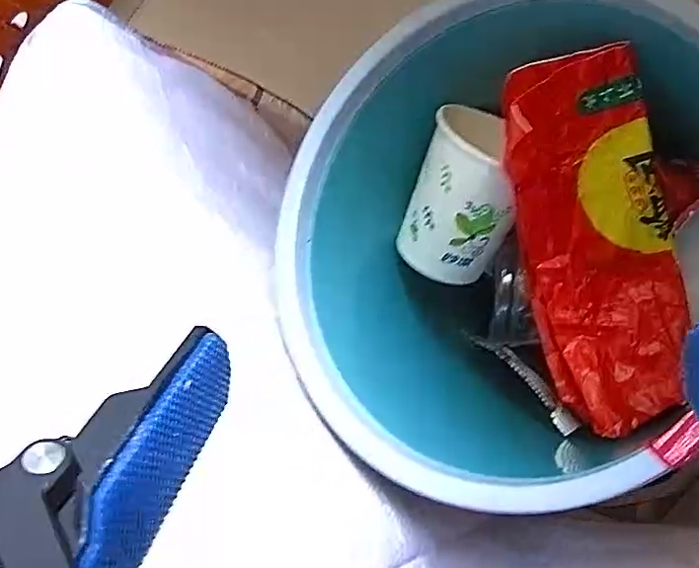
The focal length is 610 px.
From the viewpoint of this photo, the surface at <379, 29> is eighty-six centimetres away.
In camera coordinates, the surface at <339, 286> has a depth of thirty-one centimetres.
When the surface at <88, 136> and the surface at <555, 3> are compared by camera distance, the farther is the surface at <88, 136>.
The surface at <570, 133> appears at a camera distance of twenty-seven centimetres.
